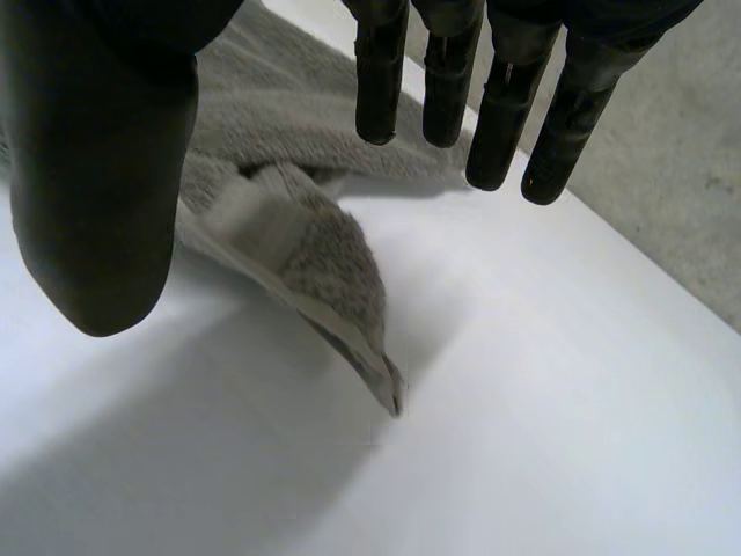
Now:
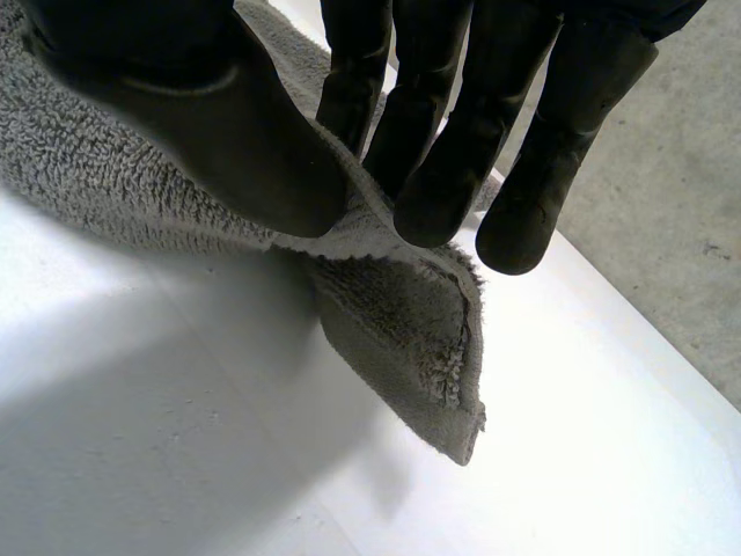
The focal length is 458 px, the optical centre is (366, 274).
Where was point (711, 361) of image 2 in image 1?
[719, 295]
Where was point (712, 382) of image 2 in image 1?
[721, 316]
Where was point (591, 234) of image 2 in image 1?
[590, 180]
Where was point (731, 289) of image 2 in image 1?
[735, 221]
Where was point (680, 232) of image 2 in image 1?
[680, 169]
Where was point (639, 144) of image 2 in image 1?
[633, 82]
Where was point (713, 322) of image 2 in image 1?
[719, 256]
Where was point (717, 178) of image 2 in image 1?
[715, 110]
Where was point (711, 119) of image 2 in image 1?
[706, 48]
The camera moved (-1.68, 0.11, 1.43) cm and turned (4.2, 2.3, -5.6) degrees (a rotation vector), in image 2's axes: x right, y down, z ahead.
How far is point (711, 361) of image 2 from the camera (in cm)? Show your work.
Same point in image 1: (719, 295)
Lens distortion: small
Without the rotation = (719, 295) rotated by (-4.2, -2.3, 5.6) degrees = (688, 361)
Shift in x = 688 - 711 = -23 px
Pixels from centre = 688 - 366 = 322 px
Depth = (focal length · move right - pixels from centre · move ahead) / shift = (458 · (-1.68) - 322 · 1.43) / (-23) = (-769.44 - 460.46) / (-23) = -1229.9 / (-23) = 53.5 cm
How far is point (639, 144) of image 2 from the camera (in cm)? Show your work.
Same point in image 1: (633, 82)
Lens distortion: small
Without the rotation = (633, 82) rotated by (-4.2, -2.3, 5.6) degrees = (618, 149)
Shift in x = 618 - 639 = -21 px
Pixels from centre = 618 - 366 = 252 px
Depth = (focal length · move right - pixels from centre · move ahead) / shift = (458 · (-1.68) - 252 · 1.43) / (-21) = (-769.44 - 360.36) / (-21) = -1129.8 / (-21) = 53.8 cm
